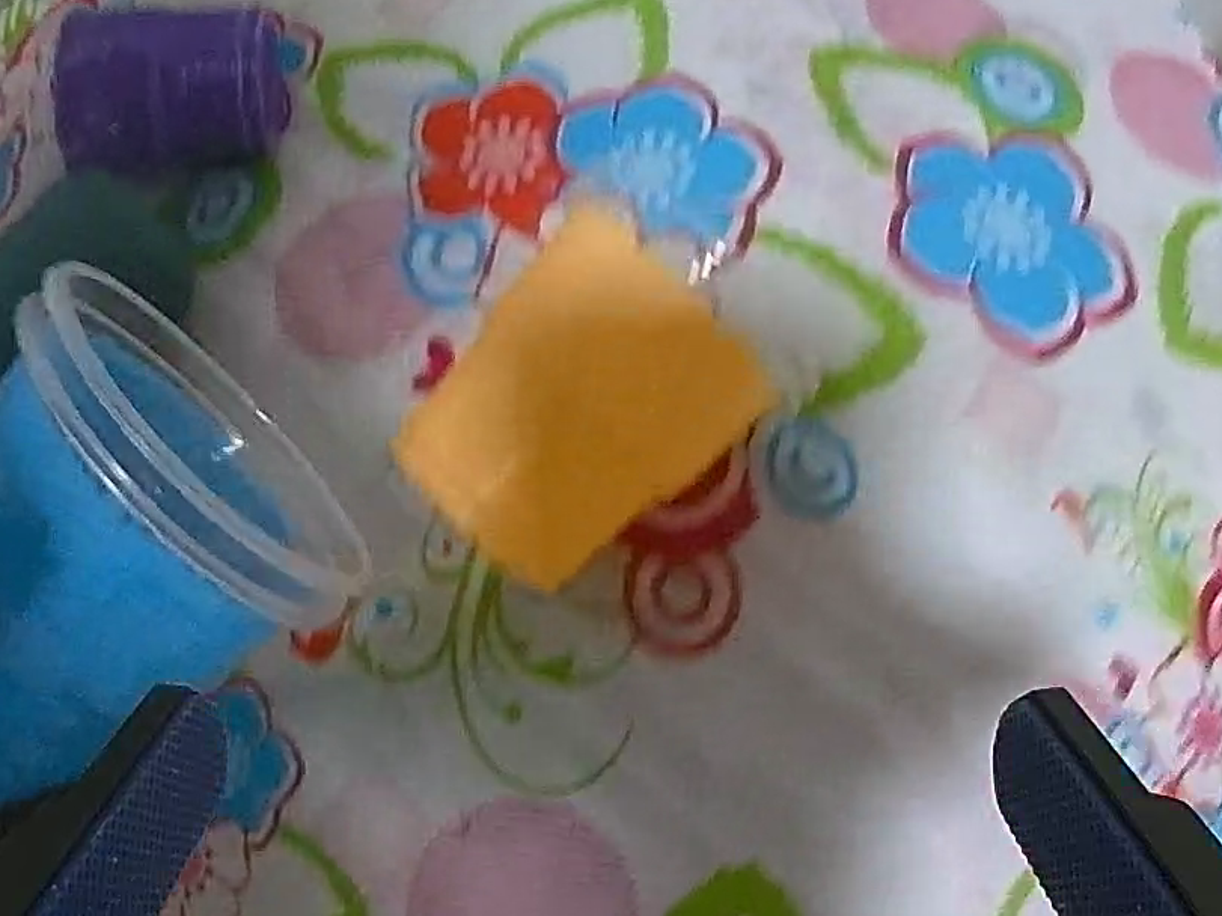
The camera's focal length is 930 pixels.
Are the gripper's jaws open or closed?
Open
gripper aperture needed for the thing at (586,410)? Roughly is fine.
0.07 meters.
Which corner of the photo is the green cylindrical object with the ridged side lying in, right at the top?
Top left, but it's purple, not green
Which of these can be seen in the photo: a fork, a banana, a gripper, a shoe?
Gripper
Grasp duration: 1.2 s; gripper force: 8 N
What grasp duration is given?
1.2 s
